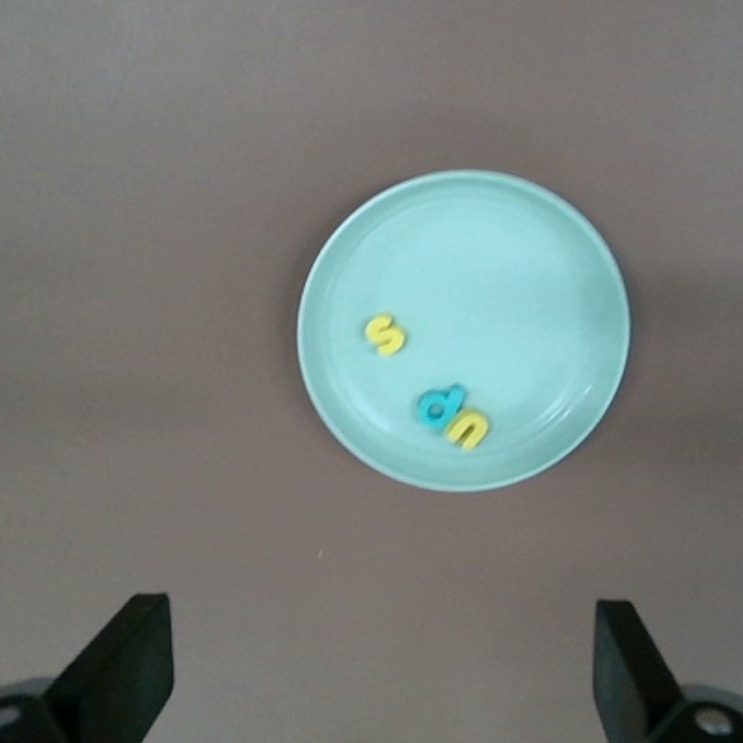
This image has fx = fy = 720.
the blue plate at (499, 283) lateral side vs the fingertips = Right
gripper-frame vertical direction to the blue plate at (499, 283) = Up
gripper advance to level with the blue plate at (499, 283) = 11.4 in
